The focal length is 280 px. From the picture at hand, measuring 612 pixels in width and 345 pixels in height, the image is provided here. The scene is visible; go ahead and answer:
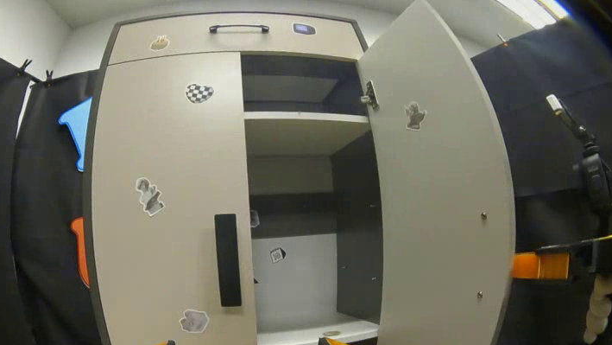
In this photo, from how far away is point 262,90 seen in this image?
0.621m

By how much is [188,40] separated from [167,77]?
10.9 cm

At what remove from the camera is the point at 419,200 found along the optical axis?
377mm

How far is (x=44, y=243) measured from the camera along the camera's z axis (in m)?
0.581

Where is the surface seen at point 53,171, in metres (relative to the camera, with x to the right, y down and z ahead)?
(-0.848, -0.058, 0.662)

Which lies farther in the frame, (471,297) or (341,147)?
(341,147)

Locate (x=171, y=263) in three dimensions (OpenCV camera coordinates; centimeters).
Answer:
(-19.1, 14.3, 33.8)

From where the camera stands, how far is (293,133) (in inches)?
20.92

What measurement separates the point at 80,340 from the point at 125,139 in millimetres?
843

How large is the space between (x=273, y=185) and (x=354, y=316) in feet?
1.371

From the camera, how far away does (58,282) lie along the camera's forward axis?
562 millimetres

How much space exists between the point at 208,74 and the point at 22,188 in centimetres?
85.5

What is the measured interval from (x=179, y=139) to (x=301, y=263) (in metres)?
0.462

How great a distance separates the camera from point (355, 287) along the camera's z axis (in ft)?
1.901

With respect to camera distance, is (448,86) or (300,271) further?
(300,271)

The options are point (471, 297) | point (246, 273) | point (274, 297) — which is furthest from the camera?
point (274, 297)

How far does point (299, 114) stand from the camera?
1.522 ft

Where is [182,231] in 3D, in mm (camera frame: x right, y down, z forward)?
(-175, 92, 355)

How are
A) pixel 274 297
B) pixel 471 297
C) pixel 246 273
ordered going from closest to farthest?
pixel 471 297 < pixel 246 273 < pixel 274 297

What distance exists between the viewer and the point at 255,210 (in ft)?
2.168

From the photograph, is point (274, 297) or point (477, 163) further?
point (274, 297)

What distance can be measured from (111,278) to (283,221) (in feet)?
1.439

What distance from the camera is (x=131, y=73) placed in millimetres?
391
